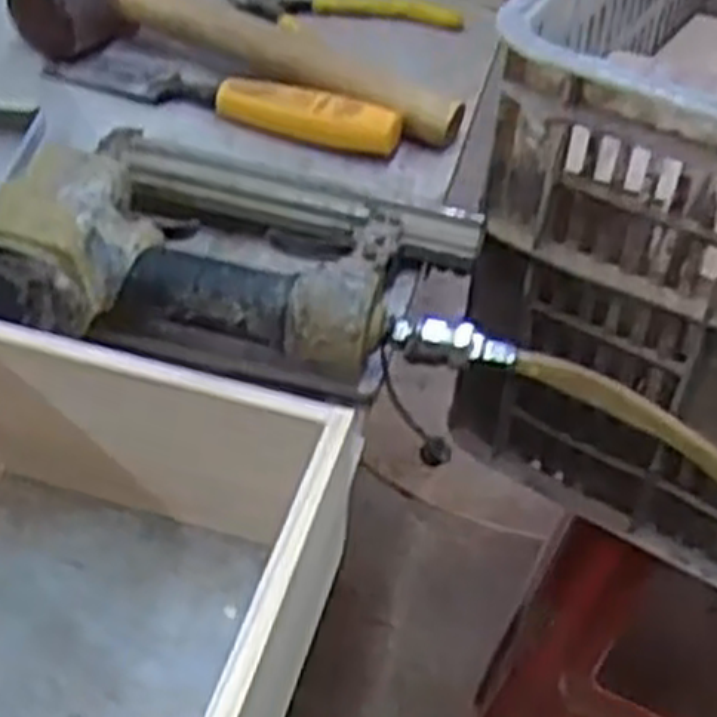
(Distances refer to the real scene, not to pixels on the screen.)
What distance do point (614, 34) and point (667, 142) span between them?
0.602 ft

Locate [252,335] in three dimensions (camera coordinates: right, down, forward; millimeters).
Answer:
(-49, -11, 528)

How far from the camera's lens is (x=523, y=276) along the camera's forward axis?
0.678m

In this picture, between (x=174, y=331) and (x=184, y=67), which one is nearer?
(x=174, y=331)

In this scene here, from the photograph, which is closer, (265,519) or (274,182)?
(265,519)

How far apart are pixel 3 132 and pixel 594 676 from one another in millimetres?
661

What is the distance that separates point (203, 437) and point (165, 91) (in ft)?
1.057

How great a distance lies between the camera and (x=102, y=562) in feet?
1.572

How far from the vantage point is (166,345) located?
56.3 centimetres

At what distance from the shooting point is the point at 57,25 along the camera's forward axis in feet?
2.292

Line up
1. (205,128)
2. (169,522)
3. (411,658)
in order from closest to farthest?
(169,522), (205,128), (411,658)

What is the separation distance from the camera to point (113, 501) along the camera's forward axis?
1.626 ft

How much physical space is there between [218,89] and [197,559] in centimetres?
31.8

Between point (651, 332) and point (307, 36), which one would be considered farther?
point (307, 36)

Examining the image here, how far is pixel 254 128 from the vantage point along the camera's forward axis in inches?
26.67

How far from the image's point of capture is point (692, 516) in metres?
0.709

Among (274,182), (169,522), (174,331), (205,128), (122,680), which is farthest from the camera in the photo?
(205,128)

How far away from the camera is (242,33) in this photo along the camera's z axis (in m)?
0.719

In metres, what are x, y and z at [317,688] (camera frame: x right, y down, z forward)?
(-0.041, 0.334, 1.141)

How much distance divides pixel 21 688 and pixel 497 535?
931 millimetres

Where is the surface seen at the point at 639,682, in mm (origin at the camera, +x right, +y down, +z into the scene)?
(296, 342, 1199)

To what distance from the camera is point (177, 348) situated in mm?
563

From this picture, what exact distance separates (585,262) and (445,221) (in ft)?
0.301
